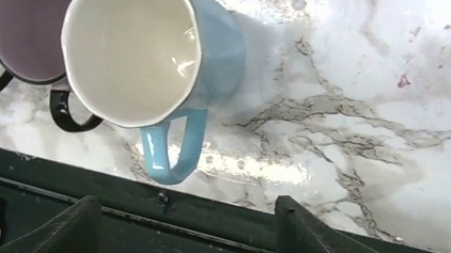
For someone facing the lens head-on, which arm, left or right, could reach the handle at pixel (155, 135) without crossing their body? Right
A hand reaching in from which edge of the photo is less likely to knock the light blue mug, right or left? Right
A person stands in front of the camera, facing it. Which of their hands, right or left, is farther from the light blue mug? Left
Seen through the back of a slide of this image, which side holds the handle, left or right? Right
